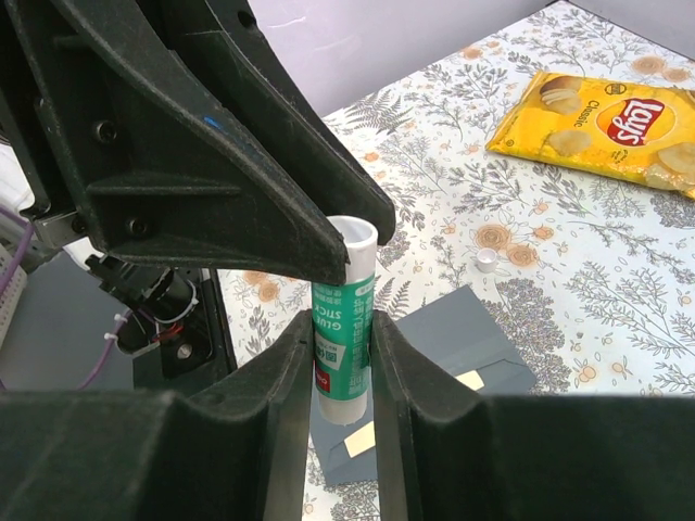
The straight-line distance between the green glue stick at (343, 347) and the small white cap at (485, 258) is 37.4 centimetres.
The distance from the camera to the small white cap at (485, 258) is 47.1 centimetres.
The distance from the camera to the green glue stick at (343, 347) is 13.1 centimetres.
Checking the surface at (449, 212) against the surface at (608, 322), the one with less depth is the surface at (608, 322).
